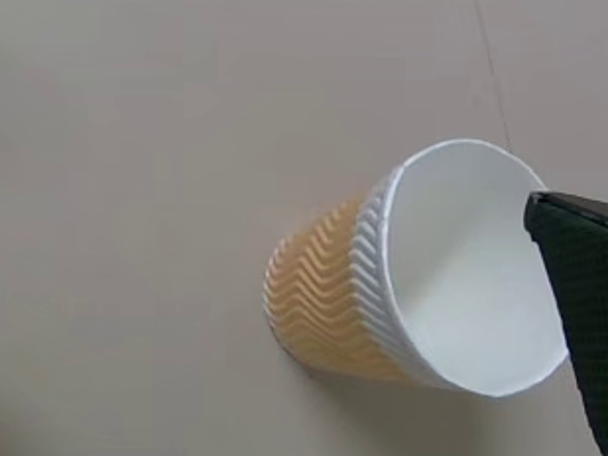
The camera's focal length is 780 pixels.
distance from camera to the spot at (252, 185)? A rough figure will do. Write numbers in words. Twelve inches.
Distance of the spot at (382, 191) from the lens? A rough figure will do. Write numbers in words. Nine inches.
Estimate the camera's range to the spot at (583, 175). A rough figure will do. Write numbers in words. Sixteen inches.
